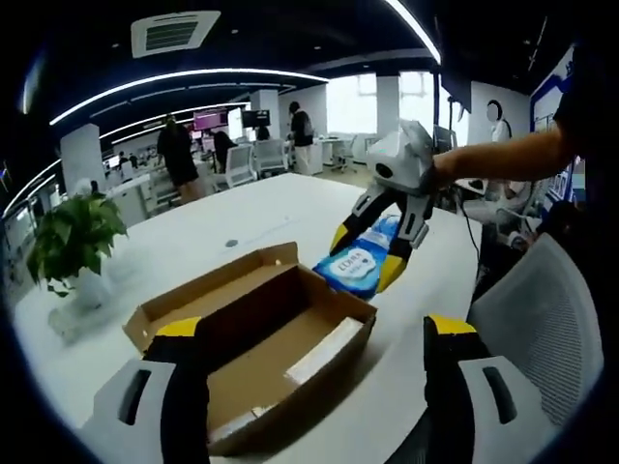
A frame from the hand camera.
Which of the two, the pack at column 356, row 263 or the spot at pixel column 456, row 248, is further from the camera? Format: JSON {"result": "spot at pixel column 456, row 248"}
Please report the distance between the lens and the smooth white table at column 242, row 226. Answer in centimetres. Format: JSON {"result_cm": 65.9}
Please tell me the depth of the spot at pixel column 381, row 201 as seen from the camera. Answer in centimetres. Format: JSON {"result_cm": 27.1}
Where along the depth axis is the spot at pixel column 288, row 95, counting from the camera (centimetres)? Format: JSON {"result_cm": 613.1}
Next: the spot at pixel column 364, row 245 or the spot at pixel column 294, row 83, which is closer to the camera? Format: JSON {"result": "spot at pixel column 364, row 245"}
How far away does the spot at pixel column 171, row 98 sit from the point where this was shot (centimetres)? Format: JSON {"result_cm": 366.1}
How far would I have to move to get from the pack at column 356, row 263 to the smooth white table at column 242, row 226 in a straight line (centimetres)? Format: JSON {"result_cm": 41.9}
What's the range from the camera to the spot at pixel column 373, row 76 (centimetres)? Format: JSON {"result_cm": 418.0}
